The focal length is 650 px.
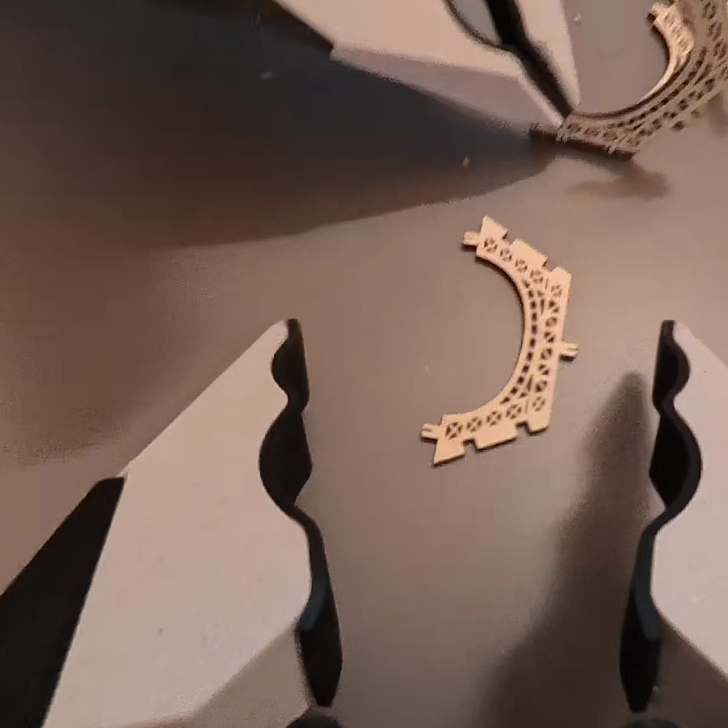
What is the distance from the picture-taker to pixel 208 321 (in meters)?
0.182

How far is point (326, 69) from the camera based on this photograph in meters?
0.206

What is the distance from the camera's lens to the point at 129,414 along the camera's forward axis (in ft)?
0.578

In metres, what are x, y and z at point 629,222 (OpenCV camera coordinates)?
(0.075, -0.039, 0.171)

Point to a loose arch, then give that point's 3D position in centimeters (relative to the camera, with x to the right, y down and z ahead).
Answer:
(544,340), at (4.8, -0.6, 16.1)

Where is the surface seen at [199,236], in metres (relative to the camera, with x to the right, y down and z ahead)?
(-0.042, -0.035, 0.192)

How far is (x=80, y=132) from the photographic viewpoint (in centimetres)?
21.1

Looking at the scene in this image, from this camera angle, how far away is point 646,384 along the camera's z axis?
6.08 inches

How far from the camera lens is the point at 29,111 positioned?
0.711ft

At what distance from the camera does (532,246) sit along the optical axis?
6.78 inches

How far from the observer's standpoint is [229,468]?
9.5 cm
